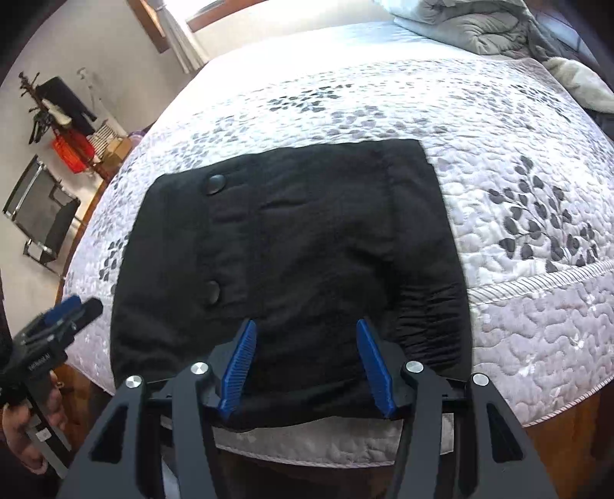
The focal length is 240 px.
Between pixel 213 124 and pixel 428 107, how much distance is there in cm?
46.0

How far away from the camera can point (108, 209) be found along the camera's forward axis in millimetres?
438

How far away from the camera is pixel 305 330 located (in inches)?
5.04

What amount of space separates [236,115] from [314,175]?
433 millimetres

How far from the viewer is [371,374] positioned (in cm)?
8.5

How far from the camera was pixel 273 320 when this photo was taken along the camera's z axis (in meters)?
0.132

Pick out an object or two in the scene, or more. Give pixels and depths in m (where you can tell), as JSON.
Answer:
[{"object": "pants", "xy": [284, 264], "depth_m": 0.138}, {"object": "bed", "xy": [517, 307]}]

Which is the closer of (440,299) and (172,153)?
(440,299)

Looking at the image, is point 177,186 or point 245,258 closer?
point 245,258

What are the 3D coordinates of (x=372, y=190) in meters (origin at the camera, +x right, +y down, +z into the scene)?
(0.042, -0.046, 0.144)

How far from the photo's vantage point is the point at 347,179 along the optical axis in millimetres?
151

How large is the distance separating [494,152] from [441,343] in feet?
0.906

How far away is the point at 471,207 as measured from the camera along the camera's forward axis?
0.197m

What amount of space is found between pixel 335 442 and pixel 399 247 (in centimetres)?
15.9

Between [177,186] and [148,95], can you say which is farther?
[148,95]

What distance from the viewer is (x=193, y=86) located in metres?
0.814

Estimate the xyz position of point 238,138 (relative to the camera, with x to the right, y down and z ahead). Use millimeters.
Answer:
(-127, -227, 380)

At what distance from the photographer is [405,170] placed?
0.476 feet
